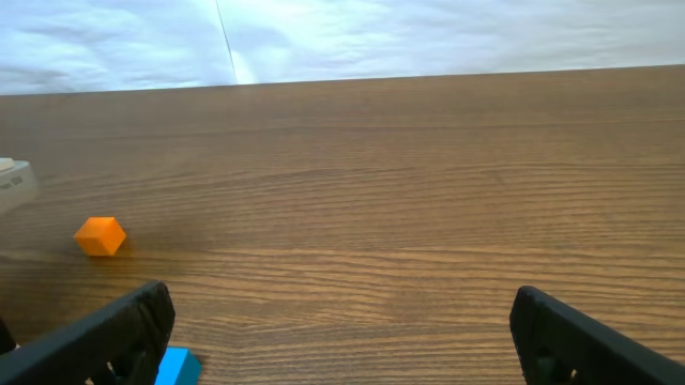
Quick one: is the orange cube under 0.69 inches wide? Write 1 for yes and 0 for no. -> 0
